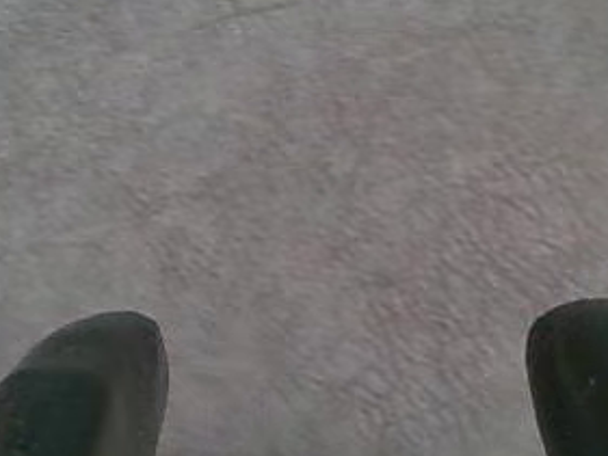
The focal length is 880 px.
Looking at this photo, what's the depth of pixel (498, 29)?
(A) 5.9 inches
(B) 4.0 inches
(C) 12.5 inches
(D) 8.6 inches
D
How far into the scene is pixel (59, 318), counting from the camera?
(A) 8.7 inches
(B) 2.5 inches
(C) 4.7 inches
A
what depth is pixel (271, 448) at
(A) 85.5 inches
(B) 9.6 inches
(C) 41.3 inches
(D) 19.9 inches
B
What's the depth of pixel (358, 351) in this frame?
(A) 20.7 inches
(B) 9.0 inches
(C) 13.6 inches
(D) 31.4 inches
B
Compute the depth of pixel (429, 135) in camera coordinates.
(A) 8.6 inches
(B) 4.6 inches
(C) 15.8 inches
A
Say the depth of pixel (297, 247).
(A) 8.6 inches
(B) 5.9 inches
A
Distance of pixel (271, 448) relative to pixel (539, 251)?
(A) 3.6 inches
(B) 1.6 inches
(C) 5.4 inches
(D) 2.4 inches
A
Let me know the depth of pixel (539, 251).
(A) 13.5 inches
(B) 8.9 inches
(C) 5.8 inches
B
